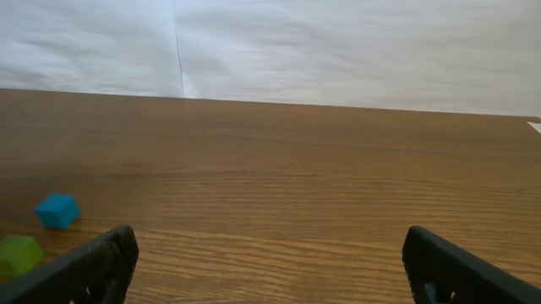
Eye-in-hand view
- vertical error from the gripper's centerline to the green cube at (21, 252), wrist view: Down by 5.0 inches.
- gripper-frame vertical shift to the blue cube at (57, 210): Down by 4.9 inches.
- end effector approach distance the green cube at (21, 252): 4.1 inches.
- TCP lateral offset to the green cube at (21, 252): Left by 9.1 inches.
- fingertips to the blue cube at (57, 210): 12.3 inches.
